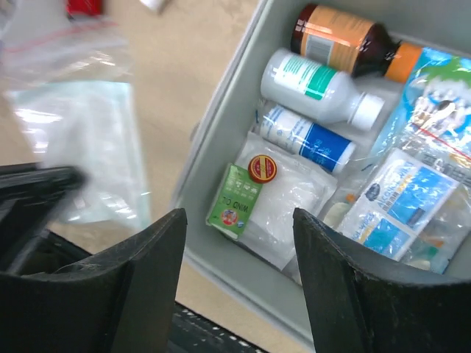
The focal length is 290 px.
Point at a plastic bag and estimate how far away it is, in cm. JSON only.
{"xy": [69, 95], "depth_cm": 16.0}
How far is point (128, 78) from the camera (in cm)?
14.4
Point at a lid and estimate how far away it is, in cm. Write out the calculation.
Pixel: (262, 165)
Edges: (252, 179), (272, 158)
Apparent span = √((272 − 252)² + (179 − 158)²) = 29 px
Real span ≈ 2.7 cm
Depth = focal length × real span / apparent span = 290 × 2.7 / 29 = 27.0 cm
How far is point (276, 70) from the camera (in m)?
0.243
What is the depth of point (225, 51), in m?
0.316
